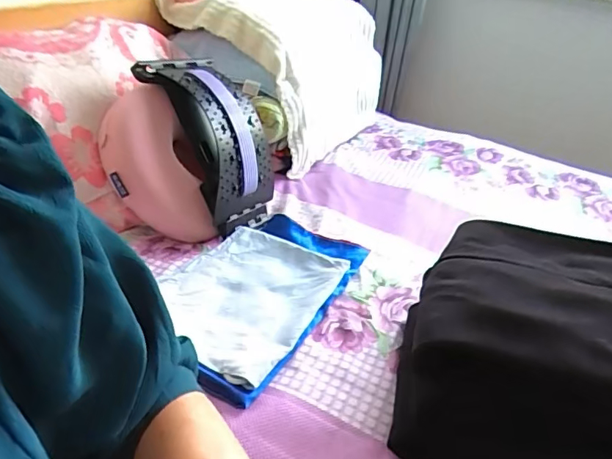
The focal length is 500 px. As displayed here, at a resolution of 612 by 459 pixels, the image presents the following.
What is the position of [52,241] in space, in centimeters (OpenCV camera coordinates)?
(-8.9, 0.4, 17.6)

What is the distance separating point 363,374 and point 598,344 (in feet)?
0.874

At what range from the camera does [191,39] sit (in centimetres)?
101.3

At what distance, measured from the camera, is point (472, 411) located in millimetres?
457

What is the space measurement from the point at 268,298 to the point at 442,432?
295 mm

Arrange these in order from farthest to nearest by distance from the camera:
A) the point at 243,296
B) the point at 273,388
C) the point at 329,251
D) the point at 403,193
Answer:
the point at 403,193 > the point at 329,251 > the point at 243,296 > the point at 273,388

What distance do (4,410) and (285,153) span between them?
87.0 cm

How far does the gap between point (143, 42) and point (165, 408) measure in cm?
75.7

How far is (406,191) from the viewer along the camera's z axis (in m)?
1.021

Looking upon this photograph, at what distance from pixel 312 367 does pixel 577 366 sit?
0.969ft

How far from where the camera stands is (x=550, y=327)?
1.399 ft

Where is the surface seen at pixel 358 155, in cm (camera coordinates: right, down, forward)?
(12.2, -17.3, 117.0)

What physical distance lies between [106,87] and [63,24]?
6.60 inches

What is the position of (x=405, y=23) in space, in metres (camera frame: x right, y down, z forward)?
(0.357, -0.739, 1.805)

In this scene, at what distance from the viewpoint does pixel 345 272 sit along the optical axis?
72.9 cm

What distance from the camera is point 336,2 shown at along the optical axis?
1214 millimetres

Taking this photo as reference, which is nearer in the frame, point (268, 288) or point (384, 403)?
point (384, 403)

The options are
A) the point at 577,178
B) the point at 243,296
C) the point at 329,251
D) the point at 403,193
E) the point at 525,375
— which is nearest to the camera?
the point at 525,375

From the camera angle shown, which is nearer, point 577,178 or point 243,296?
point 243,296

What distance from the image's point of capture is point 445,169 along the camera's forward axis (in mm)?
1134

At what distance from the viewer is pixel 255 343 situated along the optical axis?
2.014 ft

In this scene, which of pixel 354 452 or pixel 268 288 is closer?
pixel 354 452

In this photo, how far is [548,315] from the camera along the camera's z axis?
44.4 cm
